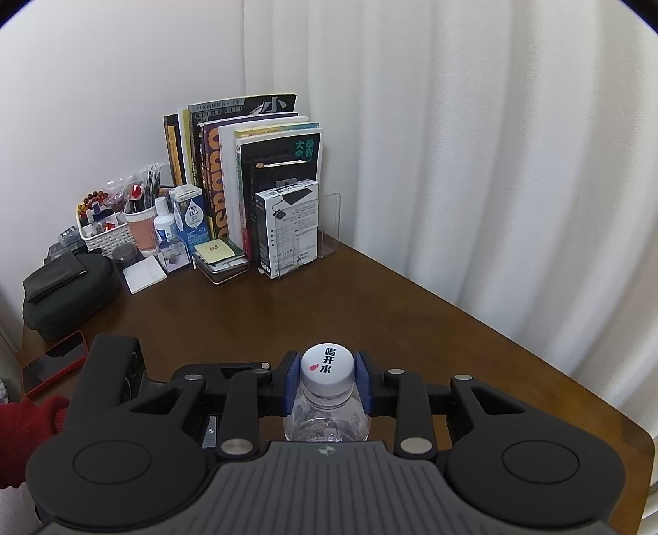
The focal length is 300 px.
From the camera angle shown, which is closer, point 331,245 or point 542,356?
point 542,356

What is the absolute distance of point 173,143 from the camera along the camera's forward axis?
49.6cm

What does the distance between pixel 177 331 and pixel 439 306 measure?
415mm

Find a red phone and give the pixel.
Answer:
[54,362]

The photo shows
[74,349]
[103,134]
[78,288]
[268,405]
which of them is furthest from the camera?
[103,134]

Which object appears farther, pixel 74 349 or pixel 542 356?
pixel 542 356

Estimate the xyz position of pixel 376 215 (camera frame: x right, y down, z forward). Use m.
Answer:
(0.091, -0.125, 0.558)

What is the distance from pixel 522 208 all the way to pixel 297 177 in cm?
34.9

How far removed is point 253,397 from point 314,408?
0.063 meters

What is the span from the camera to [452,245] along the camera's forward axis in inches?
19.18

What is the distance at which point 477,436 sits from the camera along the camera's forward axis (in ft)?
0.186

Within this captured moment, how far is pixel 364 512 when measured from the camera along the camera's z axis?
40mm

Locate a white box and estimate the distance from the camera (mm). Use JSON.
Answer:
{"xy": [288, 226], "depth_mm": 481}

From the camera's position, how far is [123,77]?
0.491m

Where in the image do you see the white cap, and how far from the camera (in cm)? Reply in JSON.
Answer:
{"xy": [328, 367], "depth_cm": 12.6}

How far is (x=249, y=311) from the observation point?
461mm

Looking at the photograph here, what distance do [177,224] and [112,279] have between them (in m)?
0.166

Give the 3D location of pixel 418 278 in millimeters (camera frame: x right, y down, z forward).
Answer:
(164, -8, 544)

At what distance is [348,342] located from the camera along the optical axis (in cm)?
41.7

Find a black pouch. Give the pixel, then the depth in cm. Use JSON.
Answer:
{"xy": [66, 288], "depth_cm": 39.1}

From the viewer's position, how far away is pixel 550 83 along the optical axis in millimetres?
246
